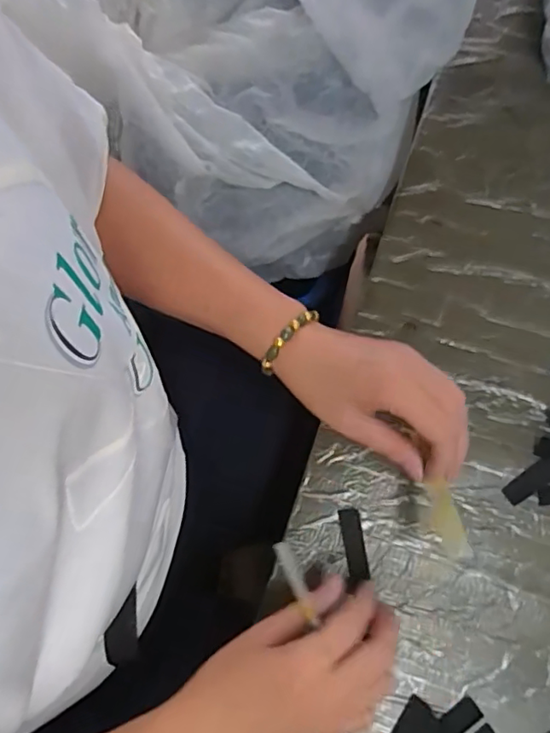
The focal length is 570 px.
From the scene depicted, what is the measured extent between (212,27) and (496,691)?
563 millimetres

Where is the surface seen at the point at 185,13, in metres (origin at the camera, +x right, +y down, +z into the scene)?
(-0.074, -0.293, 0.500)

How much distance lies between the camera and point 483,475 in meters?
0.411

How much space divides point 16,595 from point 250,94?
0.437m

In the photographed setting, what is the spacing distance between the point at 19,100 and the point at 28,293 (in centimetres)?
8.9

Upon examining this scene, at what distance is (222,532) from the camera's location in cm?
57.8

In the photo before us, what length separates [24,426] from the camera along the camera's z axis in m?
0.227

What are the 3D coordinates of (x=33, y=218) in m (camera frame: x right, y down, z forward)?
(-0.096, -0.058, 0.237)

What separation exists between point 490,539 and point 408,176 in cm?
29.6

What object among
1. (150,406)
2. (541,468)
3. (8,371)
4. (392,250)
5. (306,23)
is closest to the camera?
(8,371)

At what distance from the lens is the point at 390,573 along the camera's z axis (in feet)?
1.299

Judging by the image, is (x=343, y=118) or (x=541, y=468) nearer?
(x=541, y=468)

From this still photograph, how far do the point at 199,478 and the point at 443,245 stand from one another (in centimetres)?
32.7

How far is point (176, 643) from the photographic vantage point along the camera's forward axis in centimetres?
55.1

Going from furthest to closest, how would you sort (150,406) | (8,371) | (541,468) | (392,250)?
(392,250) > (541,468) > (150,406) > (8,371)

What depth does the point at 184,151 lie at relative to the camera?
47.4 cm

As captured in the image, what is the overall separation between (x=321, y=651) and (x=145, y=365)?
0.188 meters

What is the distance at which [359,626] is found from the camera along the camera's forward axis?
333 millimetres

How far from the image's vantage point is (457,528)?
352 millimetres

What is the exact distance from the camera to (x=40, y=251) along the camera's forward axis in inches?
9.30

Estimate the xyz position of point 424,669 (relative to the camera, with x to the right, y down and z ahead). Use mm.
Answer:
(103, 209, 378)

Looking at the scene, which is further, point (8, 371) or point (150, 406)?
point (150, 406)
